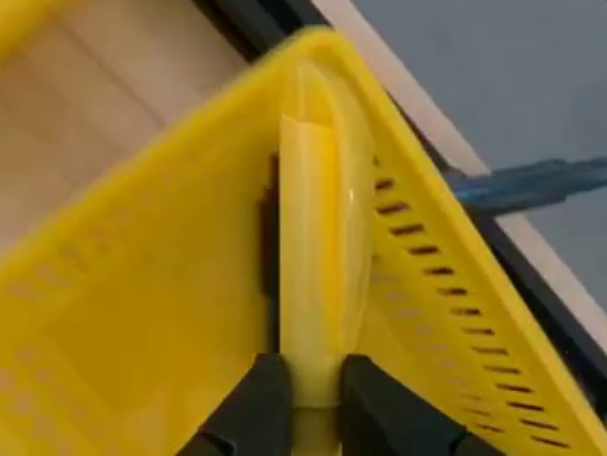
the depth at the surface at x=553, y=137 (inches)?
49.3 inches.

Which is farther away in this picture, the far-corner bin at pixel x=137, y=309 or the yellow pencil at pixel x=312, y=215?
The far-corner bin.

Which lies at a shorter distance from the camera: the surface at x=249, y=432 or the surface at x=333, y=438?
The surface at x=249, y=432.

Between the surface at x=604, y=58 and the surface at x=170, y=322, which is at greater depth?
The surface at x=604, y=58.

what is distance of the surface at x=294, y=12 to the camera
In inches, please.
7.1 inches.

